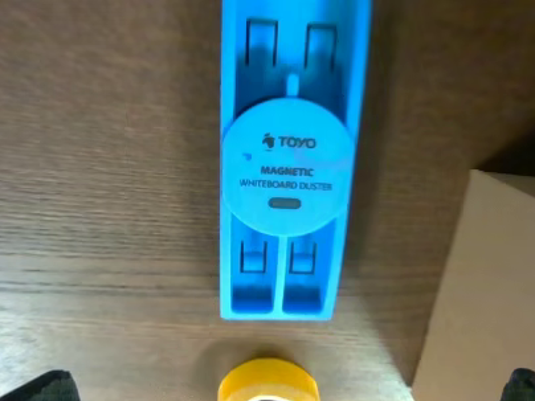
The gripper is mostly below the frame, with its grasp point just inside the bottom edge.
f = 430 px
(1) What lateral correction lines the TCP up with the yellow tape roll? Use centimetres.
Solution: left: 1.5 cm
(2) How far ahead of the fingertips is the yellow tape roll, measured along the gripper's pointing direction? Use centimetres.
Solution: 9.3 cm
